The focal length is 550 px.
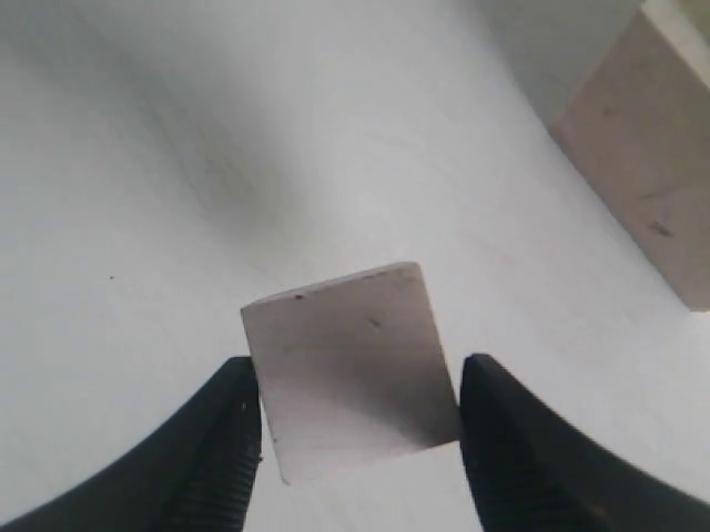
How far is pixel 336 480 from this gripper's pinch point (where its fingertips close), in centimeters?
9.1

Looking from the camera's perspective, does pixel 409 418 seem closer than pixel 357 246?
Yes

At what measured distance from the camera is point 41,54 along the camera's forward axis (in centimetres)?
22.8

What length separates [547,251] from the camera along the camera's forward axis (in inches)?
7.69

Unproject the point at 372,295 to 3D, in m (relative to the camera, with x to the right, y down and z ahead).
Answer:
(0.004, 0.011, 0.117)

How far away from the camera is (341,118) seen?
0.21m

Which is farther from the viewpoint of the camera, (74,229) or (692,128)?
(74,229)

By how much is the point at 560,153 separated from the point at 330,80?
9.0 centimetres

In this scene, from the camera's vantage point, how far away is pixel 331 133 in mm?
210

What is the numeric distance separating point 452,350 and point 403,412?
85 mm

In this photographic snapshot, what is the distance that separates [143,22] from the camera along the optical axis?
0.736 feet

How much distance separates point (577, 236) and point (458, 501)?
0.10 metres

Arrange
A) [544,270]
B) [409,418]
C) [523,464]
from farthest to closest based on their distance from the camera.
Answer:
[544,270] > [409,418] > [523,464]

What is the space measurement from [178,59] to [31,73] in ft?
0.21

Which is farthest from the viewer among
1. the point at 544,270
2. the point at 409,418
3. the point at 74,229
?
the point at 74,229

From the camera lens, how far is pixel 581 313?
0.19 meters

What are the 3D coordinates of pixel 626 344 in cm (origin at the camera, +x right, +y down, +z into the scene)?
(9.3, 3.4, 18.9)

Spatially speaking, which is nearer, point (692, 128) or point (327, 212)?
point (692, 128)

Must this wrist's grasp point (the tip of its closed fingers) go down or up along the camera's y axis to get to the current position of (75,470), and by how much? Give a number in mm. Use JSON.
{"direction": "down", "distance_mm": 51}

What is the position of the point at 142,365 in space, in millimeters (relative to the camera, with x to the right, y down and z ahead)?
(-80, 46, 209)

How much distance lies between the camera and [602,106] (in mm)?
156

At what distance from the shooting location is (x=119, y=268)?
0.703 ft

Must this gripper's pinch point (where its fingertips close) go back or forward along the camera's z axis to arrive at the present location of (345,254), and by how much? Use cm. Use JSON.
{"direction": "forward", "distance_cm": 8.4}

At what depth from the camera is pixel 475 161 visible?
7.96 inches

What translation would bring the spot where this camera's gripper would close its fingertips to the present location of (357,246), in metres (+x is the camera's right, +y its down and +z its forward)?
(0.000, -0.033, 0.084)

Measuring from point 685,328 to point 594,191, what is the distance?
0.06 meters

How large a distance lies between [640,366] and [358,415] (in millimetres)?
121
